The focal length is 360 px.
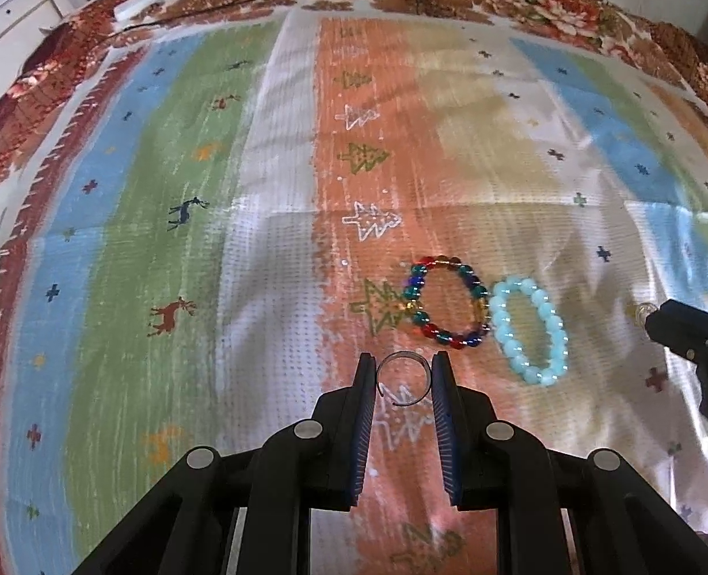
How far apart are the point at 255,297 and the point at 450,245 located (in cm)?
13.9

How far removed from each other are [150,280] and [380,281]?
16.2cm

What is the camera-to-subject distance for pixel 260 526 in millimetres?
52

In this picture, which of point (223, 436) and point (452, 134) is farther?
point (452, 134)

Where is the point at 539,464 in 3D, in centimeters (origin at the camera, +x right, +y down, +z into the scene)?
(3.8, 3.8, 6.0)

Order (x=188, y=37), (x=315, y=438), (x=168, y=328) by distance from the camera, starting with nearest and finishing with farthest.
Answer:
(x=315, y=438)
(x=168, y=328)
(x=188, y=37)

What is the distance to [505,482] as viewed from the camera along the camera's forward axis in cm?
6.0

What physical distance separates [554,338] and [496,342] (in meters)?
0.043

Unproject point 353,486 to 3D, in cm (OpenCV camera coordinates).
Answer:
(-0.1, 4.3, 6.8)

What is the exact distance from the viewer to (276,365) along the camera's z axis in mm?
197

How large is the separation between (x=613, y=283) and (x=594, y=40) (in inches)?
27.61

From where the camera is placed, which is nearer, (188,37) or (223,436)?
(223,436)

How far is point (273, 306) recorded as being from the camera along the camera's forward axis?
215mm

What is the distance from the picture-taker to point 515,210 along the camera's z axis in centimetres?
25.7

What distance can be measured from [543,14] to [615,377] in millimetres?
772

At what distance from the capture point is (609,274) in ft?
0.750

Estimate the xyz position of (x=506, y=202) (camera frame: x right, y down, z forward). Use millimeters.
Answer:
(122, -69, 261)

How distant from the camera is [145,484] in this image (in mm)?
156

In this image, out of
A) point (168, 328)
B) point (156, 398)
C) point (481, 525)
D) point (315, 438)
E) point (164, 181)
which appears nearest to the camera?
point (315, 438)

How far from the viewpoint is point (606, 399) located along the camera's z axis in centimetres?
18.5

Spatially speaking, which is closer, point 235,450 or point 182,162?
point 235,450

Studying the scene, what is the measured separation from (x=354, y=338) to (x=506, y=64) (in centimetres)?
43.9

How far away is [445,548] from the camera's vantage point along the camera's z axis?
5.87 inches
